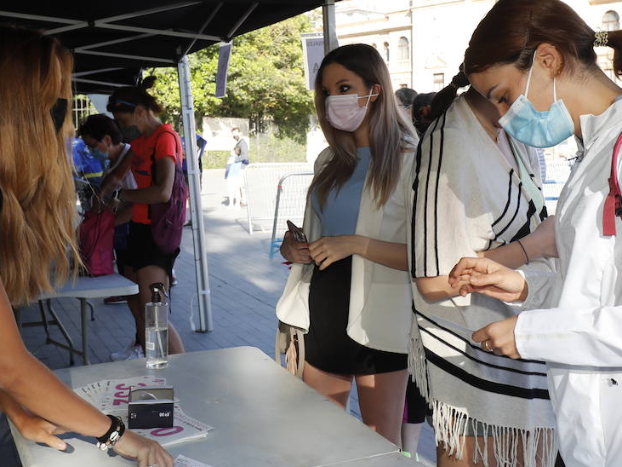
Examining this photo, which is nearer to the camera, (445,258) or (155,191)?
(445,258)

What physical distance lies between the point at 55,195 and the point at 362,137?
1.35 m

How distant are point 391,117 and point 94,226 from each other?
10.5ft

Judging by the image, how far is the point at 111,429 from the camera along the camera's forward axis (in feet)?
5.20

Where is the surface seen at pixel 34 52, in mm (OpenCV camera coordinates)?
(-569, -373, 1606)

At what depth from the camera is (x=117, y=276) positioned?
511cm

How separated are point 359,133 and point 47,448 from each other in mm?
1498

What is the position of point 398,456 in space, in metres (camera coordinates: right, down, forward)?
(0.19, 0.48, 1.73)

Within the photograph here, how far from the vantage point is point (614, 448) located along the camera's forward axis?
53.8 inches

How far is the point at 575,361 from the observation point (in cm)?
132

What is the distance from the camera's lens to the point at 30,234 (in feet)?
5.38

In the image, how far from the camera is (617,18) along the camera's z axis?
48.0 meters

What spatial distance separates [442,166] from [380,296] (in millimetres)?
686

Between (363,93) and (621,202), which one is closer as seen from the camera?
(621,202)

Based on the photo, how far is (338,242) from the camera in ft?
8.20

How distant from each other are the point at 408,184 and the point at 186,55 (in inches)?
195

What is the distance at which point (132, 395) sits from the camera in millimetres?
2036

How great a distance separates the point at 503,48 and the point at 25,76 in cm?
97

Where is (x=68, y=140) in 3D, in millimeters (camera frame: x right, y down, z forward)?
(-585, -226, 1893)

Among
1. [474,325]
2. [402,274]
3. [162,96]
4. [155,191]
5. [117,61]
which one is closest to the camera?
[474,325]

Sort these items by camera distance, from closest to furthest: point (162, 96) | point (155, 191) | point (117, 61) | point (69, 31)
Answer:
point (155, 191) < point (69, 31) < point (117, 61) < point (162, 96)

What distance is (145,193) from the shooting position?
16.4 feet
